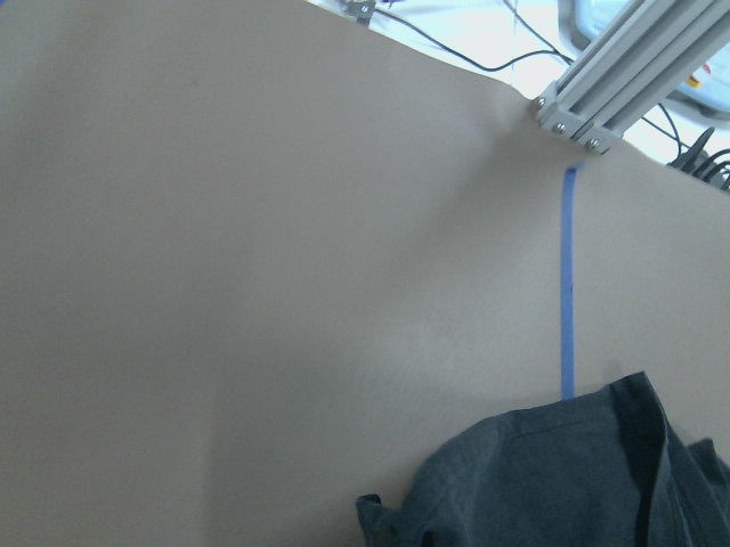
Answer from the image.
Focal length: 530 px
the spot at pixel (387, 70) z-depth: 396 millimeters
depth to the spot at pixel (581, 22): 675 millimeters
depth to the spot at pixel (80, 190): 276 millimeters
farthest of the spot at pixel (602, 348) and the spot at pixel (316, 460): the spot at pixel (602, 348)
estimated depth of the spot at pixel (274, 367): 272 millimeters
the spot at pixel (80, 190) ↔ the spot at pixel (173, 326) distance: 89 millimeters
